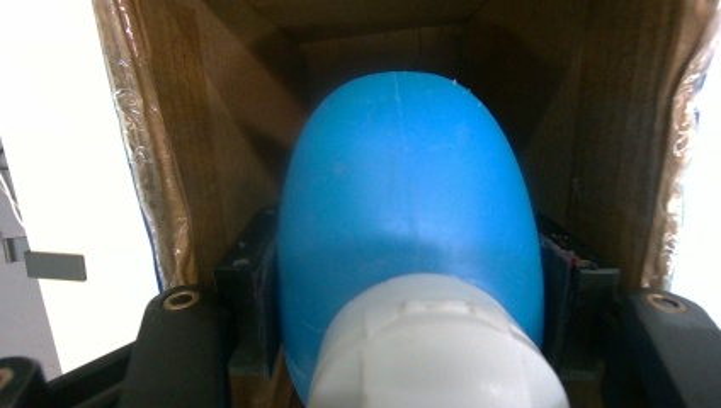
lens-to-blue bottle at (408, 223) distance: 7.1 centimeters
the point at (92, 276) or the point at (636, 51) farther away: The point at (92, 276)
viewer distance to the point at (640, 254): 7.1 centimeters
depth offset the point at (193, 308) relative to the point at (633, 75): -2.5 centimeters
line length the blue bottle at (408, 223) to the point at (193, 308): 4.2 centimeters
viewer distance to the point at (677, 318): 6.2 centimeters
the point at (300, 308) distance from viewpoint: 7.7 centimeters
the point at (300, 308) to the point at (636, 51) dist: 10.0 centimeters
